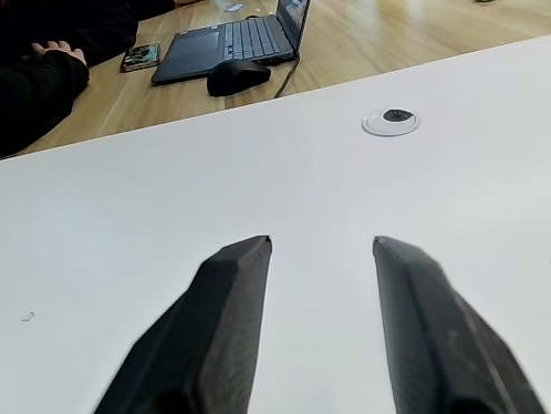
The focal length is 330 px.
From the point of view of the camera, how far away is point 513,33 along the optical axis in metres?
0.449

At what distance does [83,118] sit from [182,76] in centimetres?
15.3

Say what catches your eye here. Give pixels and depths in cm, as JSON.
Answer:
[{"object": "mouse", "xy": [239, 76], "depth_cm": 47.4}, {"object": "laptop", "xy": [241, 34], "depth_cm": 65.6}, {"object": "wooden table", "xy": [447, 11], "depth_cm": 56.5}, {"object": "phone", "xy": [139, 57], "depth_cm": 68.4}]

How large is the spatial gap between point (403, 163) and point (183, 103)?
333 millimetres

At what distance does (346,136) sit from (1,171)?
37.7 centimetres

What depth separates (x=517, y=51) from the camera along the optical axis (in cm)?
38.1

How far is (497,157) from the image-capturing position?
9.93 inches

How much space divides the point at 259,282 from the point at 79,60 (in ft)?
2.058

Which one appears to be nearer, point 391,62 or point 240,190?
point 240,190

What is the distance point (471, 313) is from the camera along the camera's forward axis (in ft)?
0.198

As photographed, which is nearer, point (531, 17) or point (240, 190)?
point (240, 190)

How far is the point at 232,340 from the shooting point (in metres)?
0.067

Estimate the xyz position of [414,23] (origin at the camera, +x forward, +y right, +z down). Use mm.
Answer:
(549, 235, -309)

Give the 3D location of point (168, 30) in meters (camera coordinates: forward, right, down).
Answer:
(0.825, -0.248, -0.415)

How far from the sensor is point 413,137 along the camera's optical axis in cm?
29.5

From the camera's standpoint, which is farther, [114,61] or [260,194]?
[114,61]

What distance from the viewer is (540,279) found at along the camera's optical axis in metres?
0.174

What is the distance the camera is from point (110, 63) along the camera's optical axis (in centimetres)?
70.6
